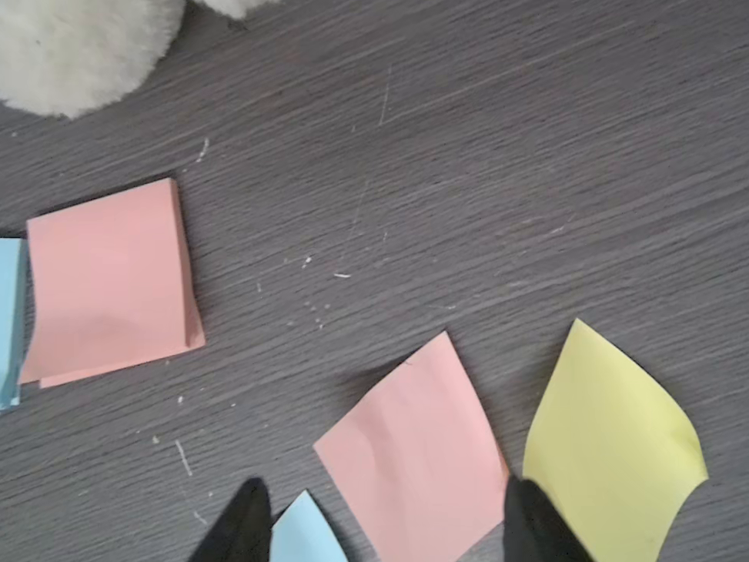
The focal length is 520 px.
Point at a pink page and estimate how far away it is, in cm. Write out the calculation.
Pixel: (410, 452)
Opposite edges: (352, 513), (490, 430)
Size in the image = sqrt((490 - 352)**2 + (513 - 430)**2) = 161 px
Physical size ~ 6.8 cm
Distance = focal length * physical size / size in the image = 520 * 6.8 / 161 = 22.0 cm
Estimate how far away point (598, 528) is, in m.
0.220
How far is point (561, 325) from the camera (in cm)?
23.3
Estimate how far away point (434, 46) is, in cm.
25.0
